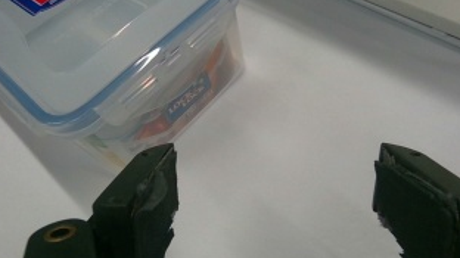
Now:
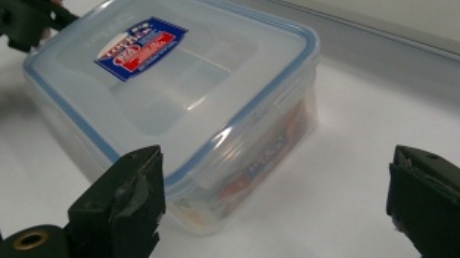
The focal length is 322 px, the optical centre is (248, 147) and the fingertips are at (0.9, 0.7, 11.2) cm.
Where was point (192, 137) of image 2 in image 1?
[101, 73]
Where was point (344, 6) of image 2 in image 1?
out of view
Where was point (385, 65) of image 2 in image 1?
[315, 15]
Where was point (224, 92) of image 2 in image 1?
[139, 27]
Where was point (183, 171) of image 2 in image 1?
[88, 107]
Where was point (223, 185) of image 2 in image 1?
[139, 124]
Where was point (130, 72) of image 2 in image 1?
[40, 6]
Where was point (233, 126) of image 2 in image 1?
[143, 62]
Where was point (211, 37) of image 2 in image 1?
out of view
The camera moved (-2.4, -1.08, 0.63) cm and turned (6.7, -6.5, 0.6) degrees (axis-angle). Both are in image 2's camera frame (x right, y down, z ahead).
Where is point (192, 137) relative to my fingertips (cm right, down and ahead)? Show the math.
In image 1: (101, 73)
Lens distortion: small
Corrected for the turn = (101, 73) rotated by (-6.7, 6.5, -0.6) degrees = (145, 115)
Shift in x = 145 - 192 = -47 px
Pixels from centre = 145 - 248 = -103 px
Depth = (focal length * move right - pixels from centre * move ahead) / shift = (322 * (-2.4) - (-103) * 0.63) / (-47) = (-772.8 - (-64.89)) / (-47) = -707.91 / (-47) = 15.1 cm
Right of the camera = (x - centre x) * depth / focal length = (192 - 248) * 15.1 / 322 = -2.6 cm
Down from the camera = (y - centre y) * depth / focal length = (137 - 147) * 15.1 / 322 = -0.5 cm
Offset = (right, down, depth) - fingertips = (-2.6, -0.5, 15.1) - (0.9, 0.7, 11.2) = (-3.5, -1.2, 3.9) cm
Would the fingertips close on that exact spot? no
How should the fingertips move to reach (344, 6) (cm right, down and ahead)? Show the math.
In image 1: out of view, so can't triangulate
Estimated depth ≈ 26.8 cm
Right of the camera = (x - centre x) * depth / focal length = (344 - 248) * 26.8 / 322 = 8.0 cm
Down from the camera = (y - centre y) * depth / focal length = (6 - 147) * 26.8 / 322 = -11.7 cm
Offset = (right, down, depth) - fingertips = (8.0, -11.7, 26.8) - (0.9, 0.7, 11.2) = (7.1, -12.4, 15.6) cm
Would the fingertips close on that exact spot? no
